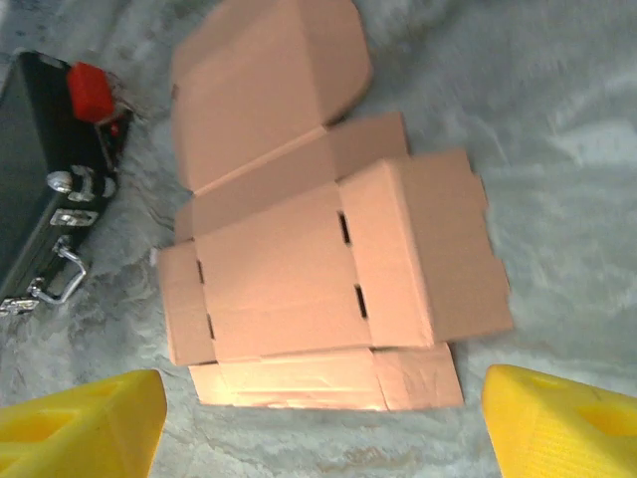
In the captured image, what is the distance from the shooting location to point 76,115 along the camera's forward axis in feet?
1.411

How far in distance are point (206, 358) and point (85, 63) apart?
1.358ft

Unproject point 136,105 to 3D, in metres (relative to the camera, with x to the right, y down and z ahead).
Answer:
(-0.195, -0.143, 0.411)

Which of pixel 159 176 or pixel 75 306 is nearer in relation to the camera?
pixel 159 176

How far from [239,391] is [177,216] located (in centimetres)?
16.6

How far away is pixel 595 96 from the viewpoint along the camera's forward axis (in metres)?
0.178

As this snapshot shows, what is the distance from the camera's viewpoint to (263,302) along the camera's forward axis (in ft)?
0.916

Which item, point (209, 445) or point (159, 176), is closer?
point (209, 445)

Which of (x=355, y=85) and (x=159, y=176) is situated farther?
(x=159, y=176)

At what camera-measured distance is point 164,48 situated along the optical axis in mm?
383

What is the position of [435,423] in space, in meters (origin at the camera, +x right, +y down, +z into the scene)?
(0.065, 0.104, 0.218)

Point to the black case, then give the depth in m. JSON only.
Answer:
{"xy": [40, 199], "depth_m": 0.395}

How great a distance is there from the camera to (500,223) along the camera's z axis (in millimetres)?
201

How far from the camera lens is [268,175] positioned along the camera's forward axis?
27.7 centimetres

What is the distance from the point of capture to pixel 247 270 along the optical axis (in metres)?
0.287

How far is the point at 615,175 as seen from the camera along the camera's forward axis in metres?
0.173

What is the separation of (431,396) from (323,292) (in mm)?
87
